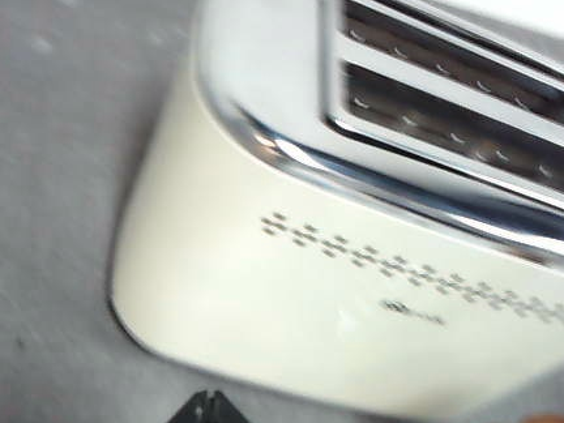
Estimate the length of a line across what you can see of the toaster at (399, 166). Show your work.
Physical size ≈ 21.3 cm
Endpoints: (333, 401), (443, 11)
Size in the image = √((443 − 333)² + (401 − 11)²) = 405 px
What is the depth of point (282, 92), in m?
0.210
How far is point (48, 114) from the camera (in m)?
0.426
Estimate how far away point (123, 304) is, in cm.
32.5
